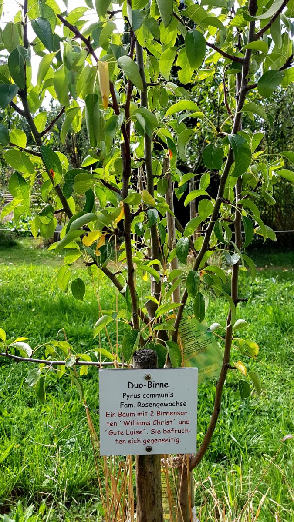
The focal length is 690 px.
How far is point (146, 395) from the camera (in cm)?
126.9
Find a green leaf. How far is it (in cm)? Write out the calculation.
Pixel: (93, 119)
Opposite edges: (92, 94), (94, 146)
Size in pixels = √((94 − 92)² + (146 − 94)²) = 52 px
True size ≈ 7.3 cm
Distance = focal length × true size ÷ size in pixels = 690 × 7.3 ÷ 52 = 96.9 cm
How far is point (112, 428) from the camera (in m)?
1.277
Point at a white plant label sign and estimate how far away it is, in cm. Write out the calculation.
Pixel: (148, 410)
Opposite edges: (100, 418), (196, 403)
Size in pixels = √((196 − 100)² + (418 − 403)²) = 97 px
True size ≈ 18.0 cm
Distance = focal length × true size ÷ size in pixels = 690 × 18.0 ÷ 97 = 128.0 cm
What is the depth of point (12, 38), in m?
1.080
